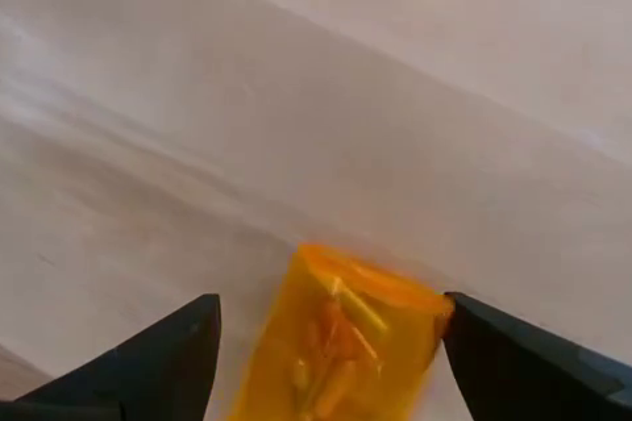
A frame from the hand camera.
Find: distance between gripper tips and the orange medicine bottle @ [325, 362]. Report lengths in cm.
~1.4 centimetres

